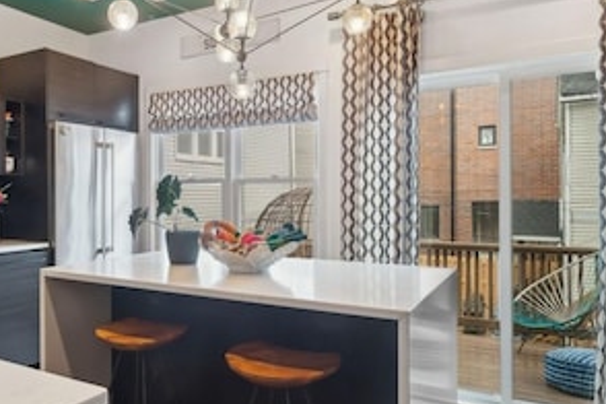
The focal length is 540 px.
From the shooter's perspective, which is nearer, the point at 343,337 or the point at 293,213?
the point at 343,337

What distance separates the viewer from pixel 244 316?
91.3 inches

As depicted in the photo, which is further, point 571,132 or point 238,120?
point 238,120

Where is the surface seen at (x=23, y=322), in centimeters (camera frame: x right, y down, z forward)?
(-191, 82, 342)

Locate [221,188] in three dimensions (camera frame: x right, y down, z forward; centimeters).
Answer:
(-68, -11, 428)

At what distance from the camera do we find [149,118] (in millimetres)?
4414

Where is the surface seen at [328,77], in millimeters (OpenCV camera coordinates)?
(140, -854, 3786)

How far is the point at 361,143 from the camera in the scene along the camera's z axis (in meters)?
3.52

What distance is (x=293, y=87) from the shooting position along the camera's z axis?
12.6 feet

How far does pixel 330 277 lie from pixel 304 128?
197 cm

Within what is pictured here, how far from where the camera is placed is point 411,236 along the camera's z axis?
11.1ft

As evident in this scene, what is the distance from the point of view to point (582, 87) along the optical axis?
3396 mm

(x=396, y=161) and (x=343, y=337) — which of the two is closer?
(x=343, y=337)

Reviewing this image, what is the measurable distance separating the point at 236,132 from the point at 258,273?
7.17 ft

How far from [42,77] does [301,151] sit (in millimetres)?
1951

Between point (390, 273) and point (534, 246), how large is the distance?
1550mm

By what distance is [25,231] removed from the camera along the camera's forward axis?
3719mm

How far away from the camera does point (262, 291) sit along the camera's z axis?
71.8 inches

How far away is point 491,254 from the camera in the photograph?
3635mm

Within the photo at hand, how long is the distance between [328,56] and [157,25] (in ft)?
5.19

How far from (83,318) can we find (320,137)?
2.07 meters

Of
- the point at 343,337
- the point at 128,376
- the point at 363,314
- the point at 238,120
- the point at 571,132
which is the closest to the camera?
the point at 363,314

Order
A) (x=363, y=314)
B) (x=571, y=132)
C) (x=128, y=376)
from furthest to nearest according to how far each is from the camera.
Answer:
(x=571, y=132)
(x=128, y=376)
(x=363, y=314)
